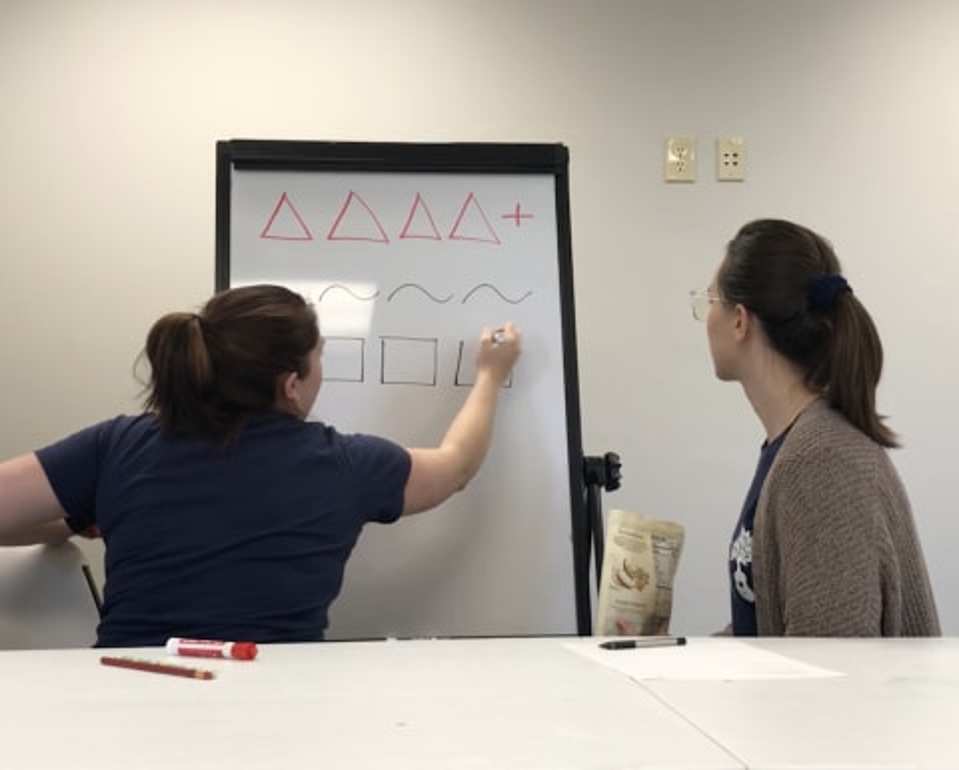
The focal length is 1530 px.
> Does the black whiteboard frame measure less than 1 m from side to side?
yes
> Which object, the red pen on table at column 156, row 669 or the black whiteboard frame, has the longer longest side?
the black whiteboard frame
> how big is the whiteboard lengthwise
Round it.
0.9 m
